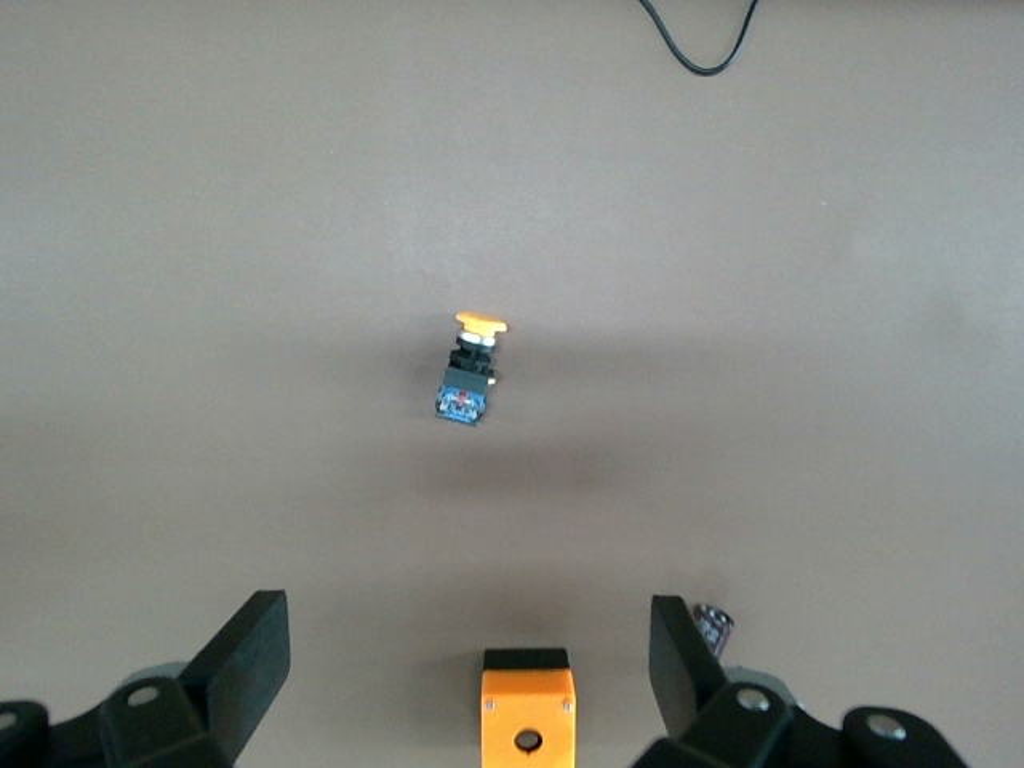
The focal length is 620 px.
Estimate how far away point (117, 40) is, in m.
0.439
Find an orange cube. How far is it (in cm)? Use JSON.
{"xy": [527, 704], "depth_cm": 46.6}
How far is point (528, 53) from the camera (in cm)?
44.7
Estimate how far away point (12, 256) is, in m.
0.461
